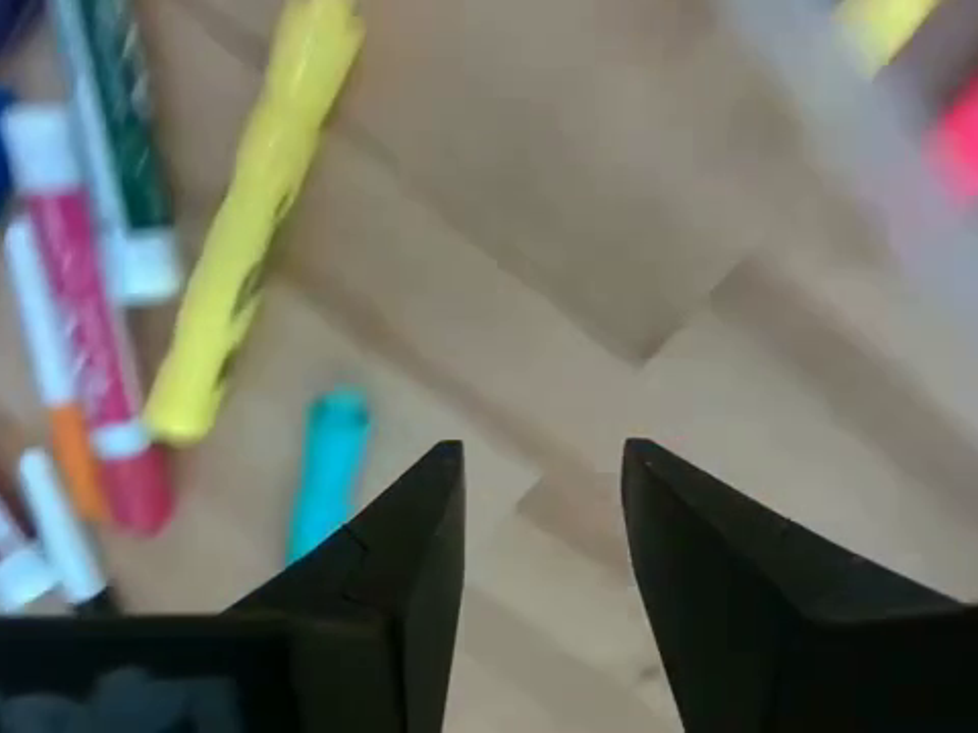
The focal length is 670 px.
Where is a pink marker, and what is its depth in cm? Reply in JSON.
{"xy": [37, 129], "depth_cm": 16.0}
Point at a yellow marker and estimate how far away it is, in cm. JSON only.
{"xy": [318, 31], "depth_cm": 15.0}
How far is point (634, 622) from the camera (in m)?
0.213
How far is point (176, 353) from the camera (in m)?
0.180
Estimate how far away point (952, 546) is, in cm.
19.6
